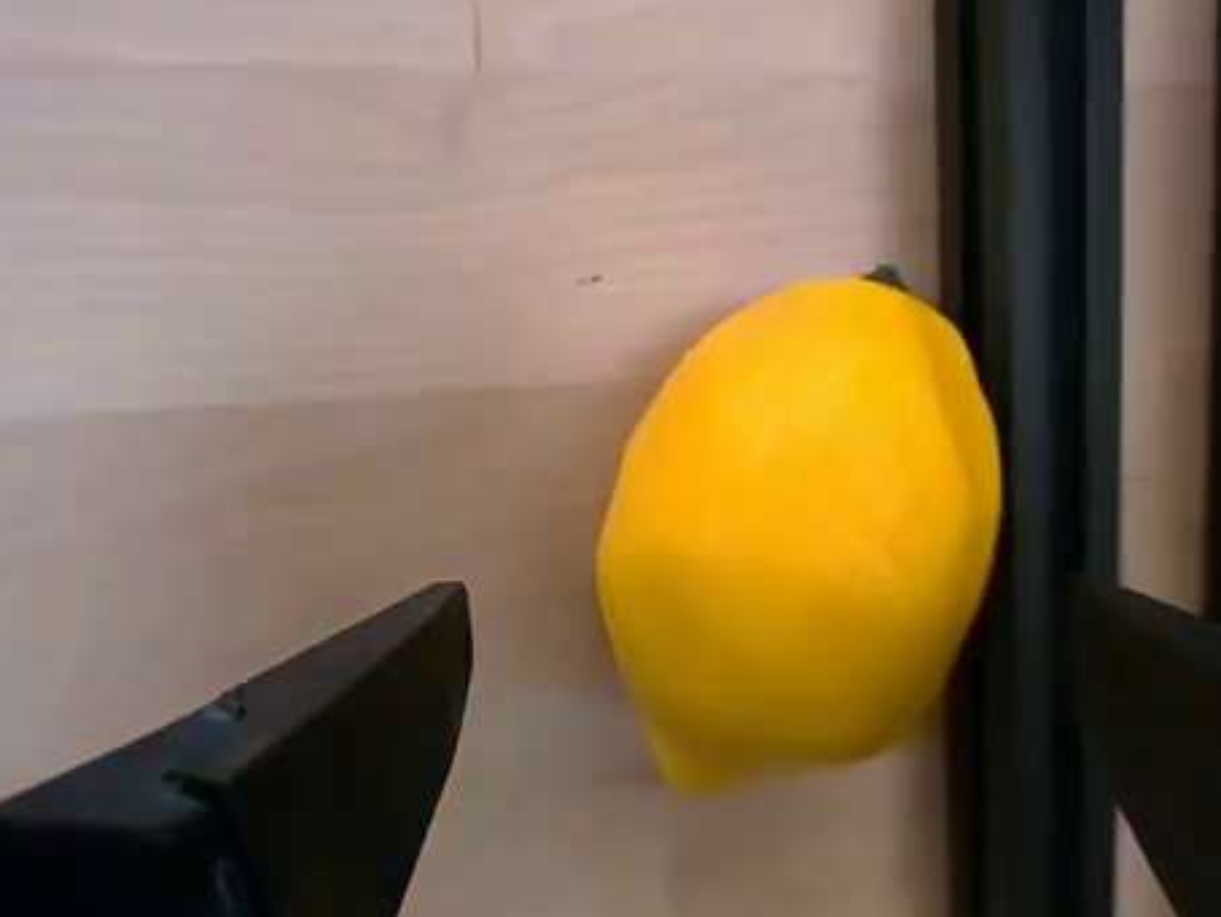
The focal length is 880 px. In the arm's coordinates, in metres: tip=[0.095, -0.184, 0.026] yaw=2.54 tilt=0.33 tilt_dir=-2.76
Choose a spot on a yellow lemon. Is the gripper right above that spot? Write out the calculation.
Yellow lemon: pixel (800, 533)
Where the gripper would land: (761, 627)
Offset right in the picture: about 0.002 m
Offset up in the picture: about 0.013 m
Picture right, in the arm's axes = (cos(yaw), sin(yaw)) = (cos(2.54), sin(2.54)) = (-0.824, 0.566)
Picture up, in the arm's axes = (-sin(yaw), cos(yaw)) = (-0.566, -0.824)
Move = offset right * picture right + offset up * picture up = 0.002 * (-0.824, 0.566) + 0.013 * (-0.566, -0.824) = (-0.009, -0.010) m
Goal = tip + move = (0.095, -0.184) + (-0.009, -0.010) = (0.086, -0.194) m
Length of the move = sqrt((-0.009)^2 + (-0.010)^2) = 0.013 m
Lined up (within 0.02 m)? 0.013 < 0.02, so yes
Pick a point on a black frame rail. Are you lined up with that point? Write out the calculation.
Black frame rail: pixel (1017, 315)
Where the gripper would land: (761, 627)
Offset right in the picture: about 0.049 m
Offset up in the picture: about 0.042 m
Picture right, in the arm's axes = (cos(yaw), sin(yaw)) = (cos(2.54), sin(2.54)) = (-0.824, 0.566)
Picture up, in the arm's axes = (-sin(yaw), cos(yaw)) = (-0.566, -0.824)
Move = offset right * picture right + offset up * picture up = 0.049 * (-0.824, 0.566) + 0.042 * (-0.566, -0.824) = (-0.064, -0.007) m
Goal = tip + move = (0.095, -0.184) + (-0.064, -0.007) = (0.031, -0.191) m
Length of the move = sqrt((-0.064)^2 + (-0.007)^2) = 0.064 m
Lined up (within 0.02 m)? 0.064 >= 0.02, so no
